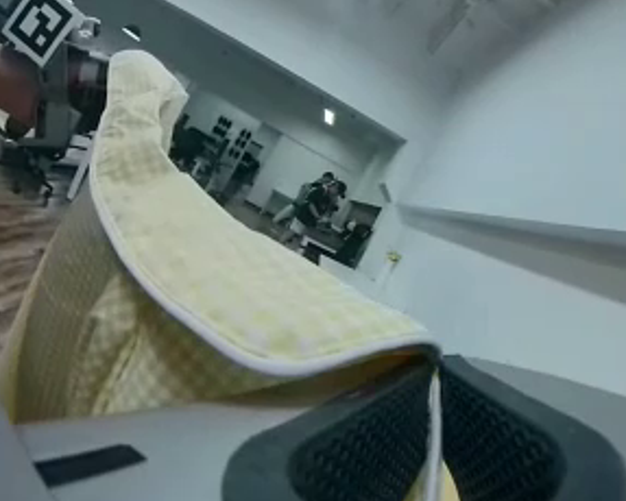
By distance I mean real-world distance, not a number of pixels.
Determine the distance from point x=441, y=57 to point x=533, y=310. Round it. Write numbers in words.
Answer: Ten feet
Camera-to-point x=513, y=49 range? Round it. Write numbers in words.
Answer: Six feet
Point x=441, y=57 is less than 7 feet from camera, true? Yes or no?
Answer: No
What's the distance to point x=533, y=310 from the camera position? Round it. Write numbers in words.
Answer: Three feet
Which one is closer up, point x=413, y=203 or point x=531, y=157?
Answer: Point x=531, y=157
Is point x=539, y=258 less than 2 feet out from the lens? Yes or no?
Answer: No
